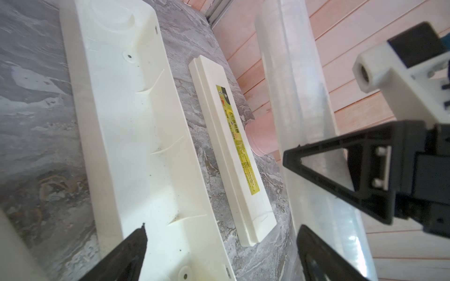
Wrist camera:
> From where the camera stands, is the open dispenser trough or the labelled cream dispenser closer?
The open dispenser trough
> Tell me the distance from the viewpoint to the translucent plastic wrap roll.
About 16.6 cm
